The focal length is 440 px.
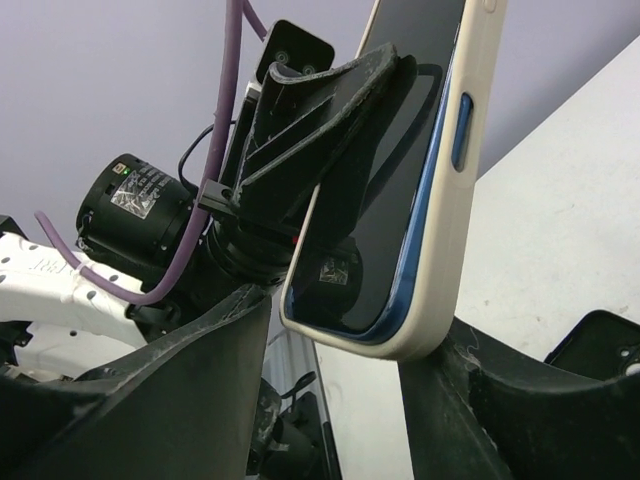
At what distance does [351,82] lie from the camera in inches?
5.74

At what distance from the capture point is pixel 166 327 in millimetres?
300

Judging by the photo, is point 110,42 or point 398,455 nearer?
point 398,455

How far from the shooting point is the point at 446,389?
80 millimetres

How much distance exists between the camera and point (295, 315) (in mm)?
132

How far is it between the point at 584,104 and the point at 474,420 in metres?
0.70

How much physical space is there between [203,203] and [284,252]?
57 mm

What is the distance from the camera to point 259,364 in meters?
0.13

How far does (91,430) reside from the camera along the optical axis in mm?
48

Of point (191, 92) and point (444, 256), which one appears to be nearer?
point (444, 256)

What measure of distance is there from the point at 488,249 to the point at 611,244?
15.0cm

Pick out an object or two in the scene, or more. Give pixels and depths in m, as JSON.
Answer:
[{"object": "cream case", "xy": [451, 228], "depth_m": 0.095}]

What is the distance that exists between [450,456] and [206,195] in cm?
13.5

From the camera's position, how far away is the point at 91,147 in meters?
0.63

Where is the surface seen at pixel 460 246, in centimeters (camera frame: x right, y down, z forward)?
(3.2, 0.1, 9.7)

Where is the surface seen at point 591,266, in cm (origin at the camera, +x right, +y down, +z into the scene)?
(27.4, 2.7, 42.4)

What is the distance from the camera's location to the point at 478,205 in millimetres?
632

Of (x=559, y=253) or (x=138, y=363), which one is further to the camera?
(x=559, y=253)
